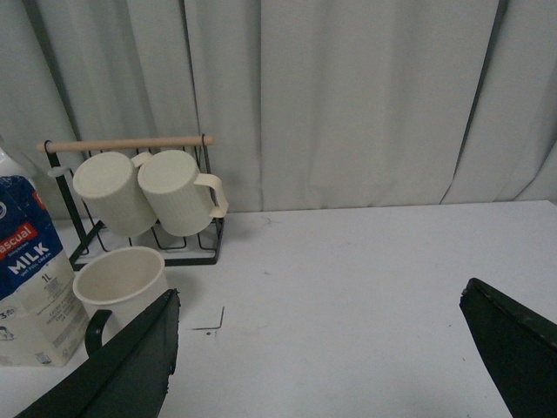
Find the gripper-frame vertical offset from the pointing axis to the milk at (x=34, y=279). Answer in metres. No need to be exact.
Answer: You'd move 0.15 metres down.
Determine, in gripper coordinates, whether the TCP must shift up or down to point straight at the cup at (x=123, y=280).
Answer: Move the gripper down.
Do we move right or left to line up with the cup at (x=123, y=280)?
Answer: The answer is left.
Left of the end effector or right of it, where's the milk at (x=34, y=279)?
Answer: I'm going with left.
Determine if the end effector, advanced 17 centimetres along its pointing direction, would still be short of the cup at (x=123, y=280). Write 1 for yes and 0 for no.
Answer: 1
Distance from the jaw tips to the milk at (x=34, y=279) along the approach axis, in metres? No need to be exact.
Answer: It's 0.18 metres.
